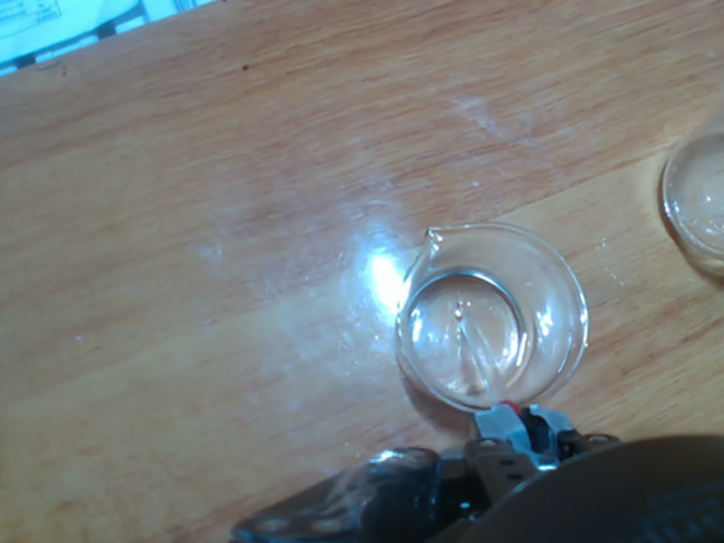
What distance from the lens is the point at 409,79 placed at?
1.182 ft

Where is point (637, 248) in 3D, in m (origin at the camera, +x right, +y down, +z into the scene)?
(0.139, -0.012, 0.339)

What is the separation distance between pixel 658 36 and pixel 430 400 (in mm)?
227

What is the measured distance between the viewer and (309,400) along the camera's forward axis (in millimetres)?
332

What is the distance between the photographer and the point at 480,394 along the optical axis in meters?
0.323

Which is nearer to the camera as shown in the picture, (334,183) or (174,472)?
(174,472)

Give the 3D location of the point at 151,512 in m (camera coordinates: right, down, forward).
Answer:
(-0.098, 0.113, 0.326)

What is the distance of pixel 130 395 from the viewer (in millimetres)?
336

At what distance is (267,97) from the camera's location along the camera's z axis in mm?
361

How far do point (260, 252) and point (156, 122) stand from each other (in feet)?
0.289

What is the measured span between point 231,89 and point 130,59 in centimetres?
5.6

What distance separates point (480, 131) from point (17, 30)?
24.9 cm

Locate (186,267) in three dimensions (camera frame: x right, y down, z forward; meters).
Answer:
(-0.087, -0.002, 0.346)

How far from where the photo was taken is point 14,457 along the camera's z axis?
0.333 meters

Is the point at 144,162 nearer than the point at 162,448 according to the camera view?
No

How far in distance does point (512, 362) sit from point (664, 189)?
12.0 centimetres

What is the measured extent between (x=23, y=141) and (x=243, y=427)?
0.608 ft

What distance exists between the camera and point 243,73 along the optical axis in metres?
0.364

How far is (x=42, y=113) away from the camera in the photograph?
36.4 centimetres

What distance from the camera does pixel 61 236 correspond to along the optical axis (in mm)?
352

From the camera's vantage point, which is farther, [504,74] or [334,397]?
[504,74]
